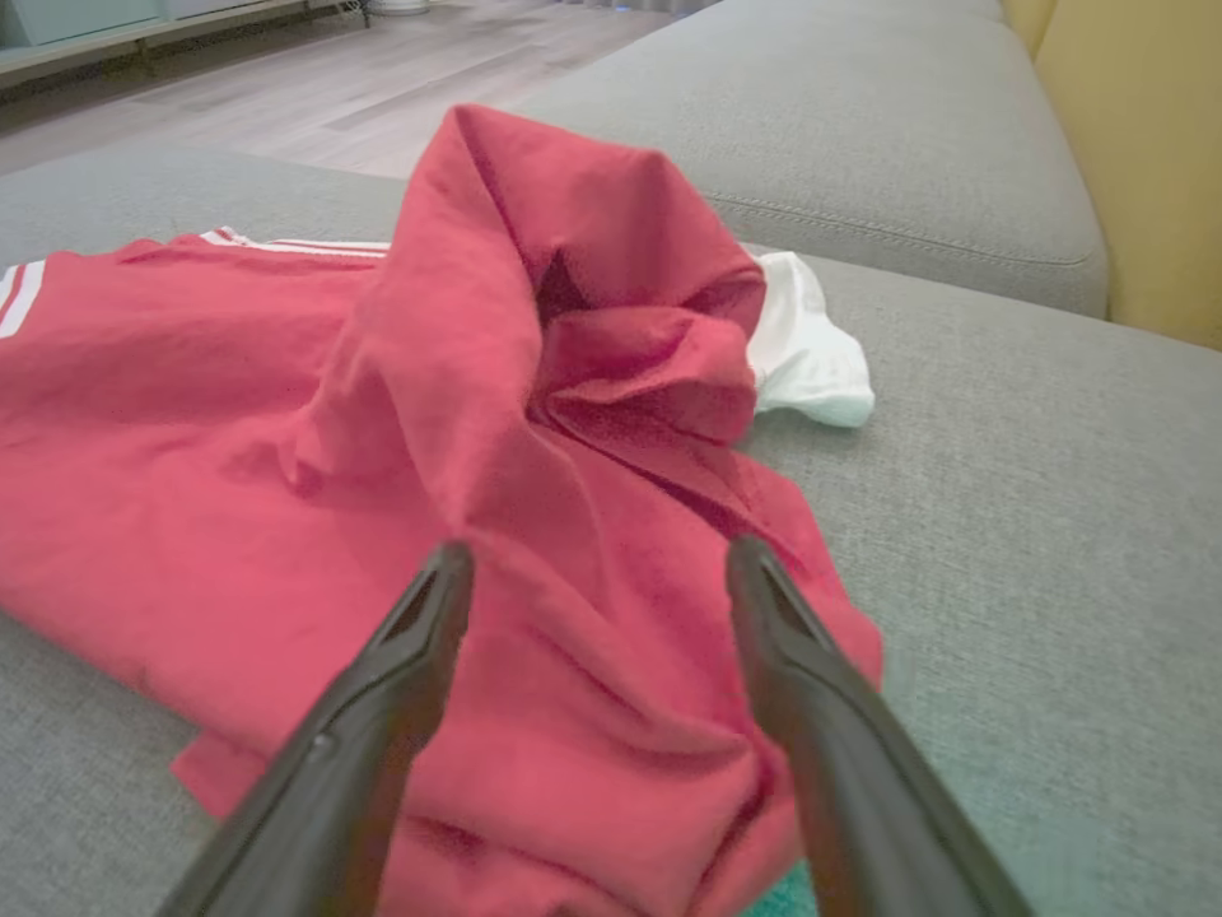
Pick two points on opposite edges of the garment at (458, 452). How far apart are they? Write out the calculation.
Physical size ~ 17.2 cm
Opposite edges: (198, 796), (674, 169)
Size in pixels = sqrt((674 - 198)**2 + (796 - 169)**2) = 787 px
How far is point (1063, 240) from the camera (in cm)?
44.4
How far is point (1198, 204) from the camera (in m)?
0.396
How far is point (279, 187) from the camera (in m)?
0.365
